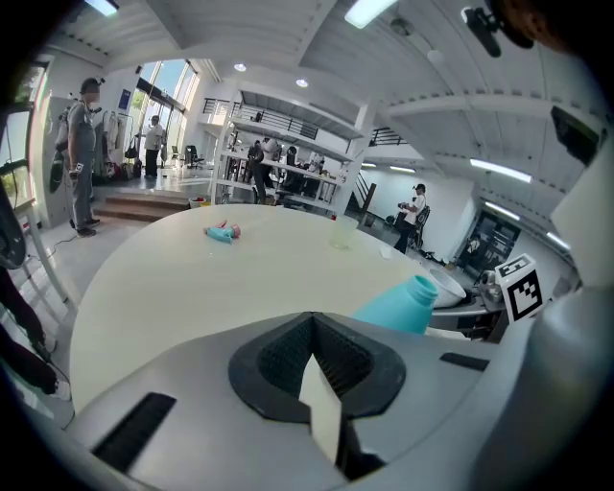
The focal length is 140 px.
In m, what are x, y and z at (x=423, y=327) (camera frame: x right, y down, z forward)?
(0.097, 0.072, 0.094)

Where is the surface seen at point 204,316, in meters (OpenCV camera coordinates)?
(-0.136, 0.095, 0.151)

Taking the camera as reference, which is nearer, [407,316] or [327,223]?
[407,316]

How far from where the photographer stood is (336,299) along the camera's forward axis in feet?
0.841

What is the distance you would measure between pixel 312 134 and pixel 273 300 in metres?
8.568

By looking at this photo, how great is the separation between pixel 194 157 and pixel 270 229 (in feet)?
25.887

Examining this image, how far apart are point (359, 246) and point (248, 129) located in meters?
2.254

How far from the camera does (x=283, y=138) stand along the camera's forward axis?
6.085ft

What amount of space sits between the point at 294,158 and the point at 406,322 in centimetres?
294.4

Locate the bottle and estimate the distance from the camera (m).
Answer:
[408,305], 0.097 m

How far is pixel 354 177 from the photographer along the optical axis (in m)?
2.289

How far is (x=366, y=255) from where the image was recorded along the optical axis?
50.0cm

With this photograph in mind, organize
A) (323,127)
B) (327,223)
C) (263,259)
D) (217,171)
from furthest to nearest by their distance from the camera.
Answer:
(323,127) > (217,171) > (327,223) > (263,259)

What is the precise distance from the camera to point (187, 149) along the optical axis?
4517mm

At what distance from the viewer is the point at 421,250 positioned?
4.137m

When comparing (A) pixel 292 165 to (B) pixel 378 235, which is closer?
(A) pixel 292 165

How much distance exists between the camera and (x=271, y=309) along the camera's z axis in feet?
0.655

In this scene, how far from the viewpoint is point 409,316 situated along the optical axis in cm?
9.4
